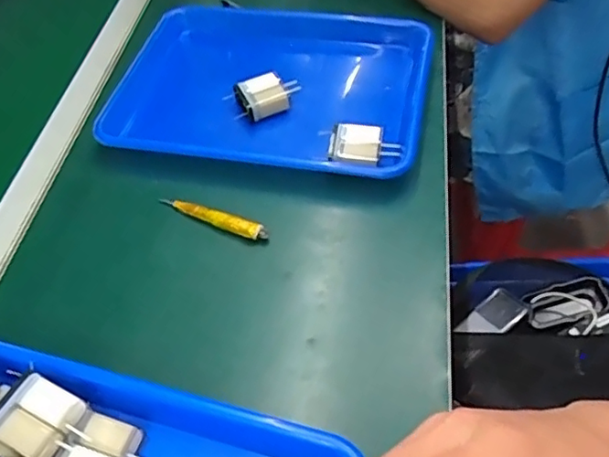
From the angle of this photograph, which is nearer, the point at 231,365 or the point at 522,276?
the point at 231,365

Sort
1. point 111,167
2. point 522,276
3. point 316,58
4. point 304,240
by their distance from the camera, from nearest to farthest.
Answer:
1. point 304,240
2. point 111,167
3. point 316,58
4. point 522,276

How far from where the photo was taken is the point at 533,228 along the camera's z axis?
1.238 meters

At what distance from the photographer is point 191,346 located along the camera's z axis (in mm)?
476

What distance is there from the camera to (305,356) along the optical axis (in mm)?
464

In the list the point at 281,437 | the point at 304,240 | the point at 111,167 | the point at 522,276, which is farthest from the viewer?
the point at 522,276

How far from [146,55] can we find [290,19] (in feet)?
0.590

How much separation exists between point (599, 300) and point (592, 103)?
0.281 metres

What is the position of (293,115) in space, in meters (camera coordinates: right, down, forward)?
(-0.011, -0.122, 0.627)

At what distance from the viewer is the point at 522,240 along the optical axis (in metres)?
1.249

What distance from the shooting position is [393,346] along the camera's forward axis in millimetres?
463

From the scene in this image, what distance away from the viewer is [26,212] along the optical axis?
0.560m

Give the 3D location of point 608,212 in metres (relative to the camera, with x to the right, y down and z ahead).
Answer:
(0.638, -0.034, 1.218)

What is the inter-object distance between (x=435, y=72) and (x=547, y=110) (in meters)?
0.306

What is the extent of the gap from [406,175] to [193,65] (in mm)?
342

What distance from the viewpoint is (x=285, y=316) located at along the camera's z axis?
1.580 ft

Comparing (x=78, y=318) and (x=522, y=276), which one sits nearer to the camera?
(x=78, y=318)

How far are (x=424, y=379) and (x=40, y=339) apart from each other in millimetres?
315

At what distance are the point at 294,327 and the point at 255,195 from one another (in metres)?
0.143

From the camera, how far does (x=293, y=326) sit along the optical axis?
0.476 meters

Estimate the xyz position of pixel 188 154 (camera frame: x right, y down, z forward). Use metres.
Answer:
(-0.115, -0.073, 0.576)

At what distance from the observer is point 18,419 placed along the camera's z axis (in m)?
0.385

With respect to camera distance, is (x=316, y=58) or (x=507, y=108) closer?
(x=316, y=58)
